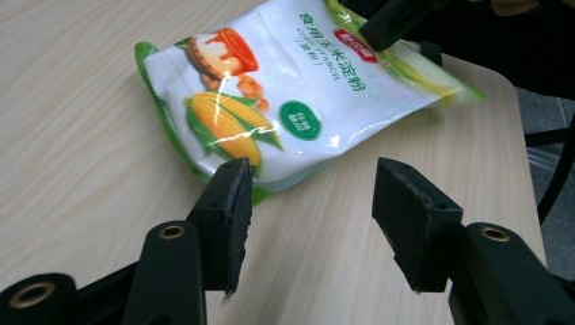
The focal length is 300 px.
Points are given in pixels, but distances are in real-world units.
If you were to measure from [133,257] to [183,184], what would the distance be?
0.150 ft

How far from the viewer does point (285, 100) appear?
158 millimetres

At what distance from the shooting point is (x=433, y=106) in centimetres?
17.7

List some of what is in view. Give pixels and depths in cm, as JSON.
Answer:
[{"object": "corn starch bag", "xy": [299, 87], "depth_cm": 16.7}]

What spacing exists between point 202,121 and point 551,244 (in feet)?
4.050

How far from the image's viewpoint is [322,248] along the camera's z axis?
6.28 inches

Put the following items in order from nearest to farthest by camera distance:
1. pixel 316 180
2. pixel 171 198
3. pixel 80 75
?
pixel 171 198
pixel 316 180
pixel 80 75

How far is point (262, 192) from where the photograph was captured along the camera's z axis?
162 mm

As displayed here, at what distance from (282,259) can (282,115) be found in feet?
0.245

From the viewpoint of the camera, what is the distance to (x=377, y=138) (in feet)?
0.695

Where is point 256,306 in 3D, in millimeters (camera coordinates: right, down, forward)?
(-15, 68, 139)

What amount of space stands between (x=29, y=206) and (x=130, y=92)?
0.092 metres

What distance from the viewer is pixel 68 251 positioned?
14.1 cm

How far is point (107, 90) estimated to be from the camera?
0.202m

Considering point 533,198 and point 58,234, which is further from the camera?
point 533,198

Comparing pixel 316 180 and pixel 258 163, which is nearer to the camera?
pixel 258 163

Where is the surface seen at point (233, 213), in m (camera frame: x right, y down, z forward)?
(-0.014, 0.013, 0.074)

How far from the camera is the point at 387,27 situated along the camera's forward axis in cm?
19.2
